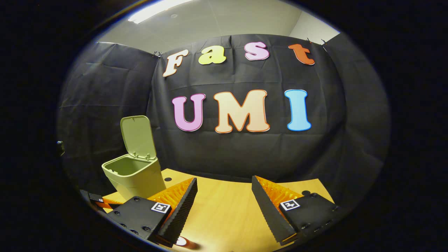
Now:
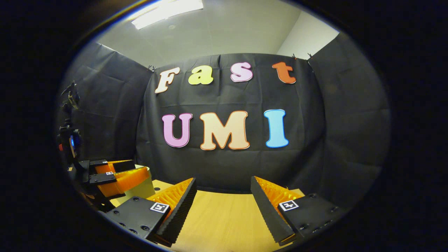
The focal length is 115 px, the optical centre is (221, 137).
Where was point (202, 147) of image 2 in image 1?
[217, 130]
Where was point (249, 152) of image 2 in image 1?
[269, 136]
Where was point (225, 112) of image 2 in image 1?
[242, 91]
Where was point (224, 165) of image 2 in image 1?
[241, 150]
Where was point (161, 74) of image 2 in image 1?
[168, 58]
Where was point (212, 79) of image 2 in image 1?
[225, 58]
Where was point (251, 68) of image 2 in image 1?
[266, 47]
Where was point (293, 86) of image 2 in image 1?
[312, 67]
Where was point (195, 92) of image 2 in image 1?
[207, 72]
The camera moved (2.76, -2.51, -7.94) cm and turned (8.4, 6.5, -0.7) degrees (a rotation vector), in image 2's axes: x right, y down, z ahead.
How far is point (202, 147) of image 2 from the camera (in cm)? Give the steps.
In image 1: (217, 130)
Lens distortion: small
Without the rotation = (217, 130) rotated by (-8.4, -6.5, 0.7) degrees = (204, 147)
Parallax in x = 204 − 202 = 2 px, too small to triangulate
Estimated depth ≈ 84.5 cm
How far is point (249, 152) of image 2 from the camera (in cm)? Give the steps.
In image 1: (269, 136)
Lens distortion: small
Without the rotation = (269, 136) rotated by (-8.4, -6.5, 0.7) degrees = (255, 153)
Parallax in x = 255 − 249 = 6 px, too small to triangulate
Estimated depth ≈ 77.2 cm
